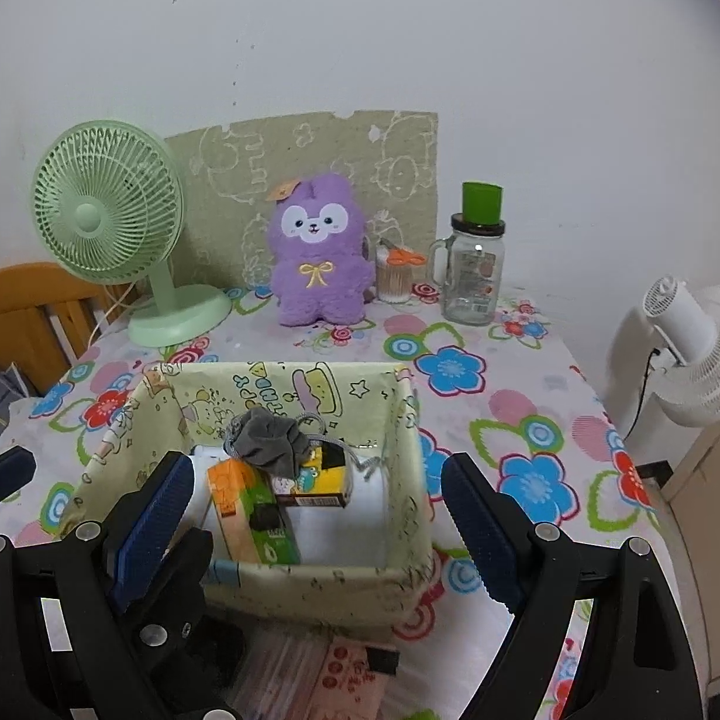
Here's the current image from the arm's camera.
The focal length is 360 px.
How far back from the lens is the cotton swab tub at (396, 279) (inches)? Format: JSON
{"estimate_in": 19.6}
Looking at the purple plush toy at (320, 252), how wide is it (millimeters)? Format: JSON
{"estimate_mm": 123}
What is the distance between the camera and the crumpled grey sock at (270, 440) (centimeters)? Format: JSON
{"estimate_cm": 22.4}
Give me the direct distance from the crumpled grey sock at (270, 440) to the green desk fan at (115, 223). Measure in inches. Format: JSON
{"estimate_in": 12.0}
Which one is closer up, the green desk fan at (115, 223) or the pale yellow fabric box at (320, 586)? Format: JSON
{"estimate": "pale yellow fabric box"}
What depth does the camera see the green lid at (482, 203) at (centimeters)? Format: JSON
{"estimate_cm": 36.8}
